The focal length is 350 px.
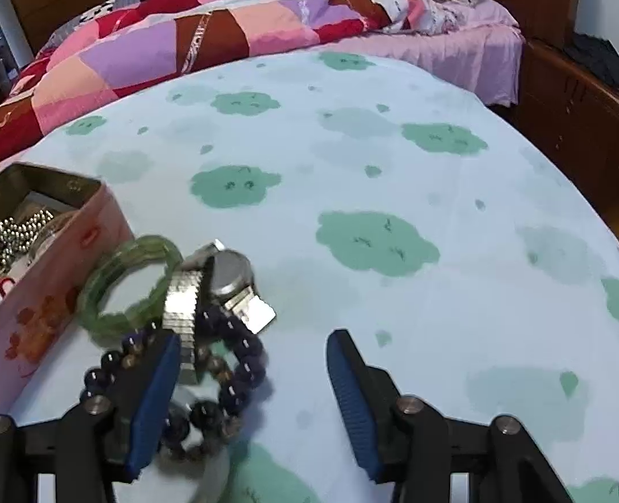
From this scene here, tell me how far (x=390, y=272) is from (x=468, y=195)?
0.279 feet

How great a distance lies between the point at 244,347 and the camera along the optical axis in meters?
0.15

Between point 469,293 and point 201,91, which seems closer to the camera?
point 469,293

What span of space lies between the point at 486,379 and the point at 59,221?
29.6 centimetres

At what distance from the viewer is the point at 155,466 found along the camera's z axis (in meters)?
0.12

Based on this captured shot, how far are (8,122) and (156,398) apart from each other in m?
0.94

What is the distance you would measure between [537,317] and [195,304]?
17.6cm

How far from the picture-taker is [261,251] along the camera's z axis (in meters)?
0.20

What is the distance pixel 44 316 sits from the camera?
0.15 meters

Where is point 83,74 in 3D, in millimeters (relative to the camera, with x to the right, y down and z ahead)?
(-525, -436, 638)

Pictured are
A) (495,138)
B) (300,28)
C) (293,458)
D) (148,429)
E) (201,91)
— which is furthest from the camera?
(300,28)

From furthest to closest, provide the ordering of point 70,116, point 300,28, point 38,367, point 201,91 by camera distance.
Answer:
point 300,28 → point 70,116 → point 201,91 → point 38,367

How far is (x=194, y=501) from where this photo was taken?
106 millimetres

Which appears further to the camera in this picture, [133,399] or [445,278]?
[445,278]

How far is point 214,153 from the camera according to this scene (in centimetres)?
26.6

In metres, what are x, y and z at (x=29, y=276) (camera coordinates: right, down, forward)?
(-0.142, 0.014, 0.138)

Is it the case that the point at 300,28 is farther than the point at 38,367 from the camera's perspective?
Yes

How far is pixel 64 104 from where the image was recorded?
0.63 m

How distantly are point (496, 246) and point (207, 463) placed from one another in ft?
0.61

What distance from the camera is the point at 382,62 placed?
0.35 meters

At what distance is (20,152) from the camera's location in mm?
612

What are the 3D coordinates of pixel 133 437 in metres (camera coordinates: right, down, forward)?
(-0.037, 0.042, 0.062)

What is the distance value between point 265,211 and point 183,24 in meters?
0.80
